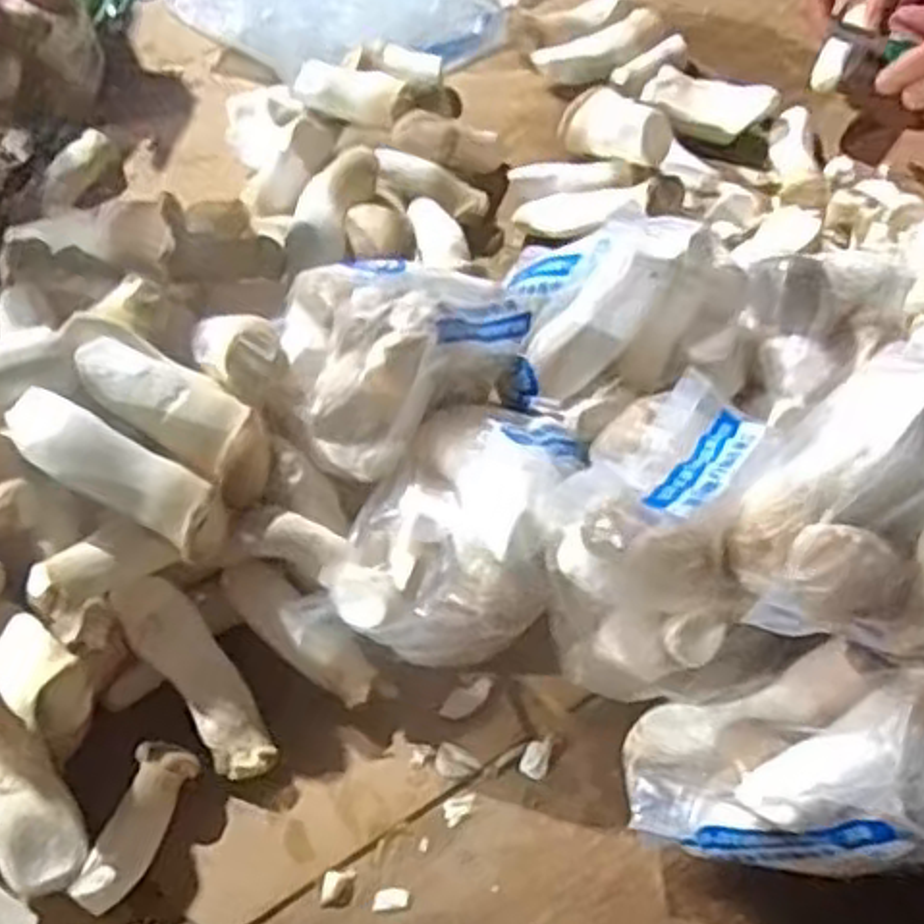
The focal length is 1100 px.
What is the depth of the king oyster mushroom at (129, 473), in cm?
53.7
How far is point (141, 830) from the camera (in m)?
0.532
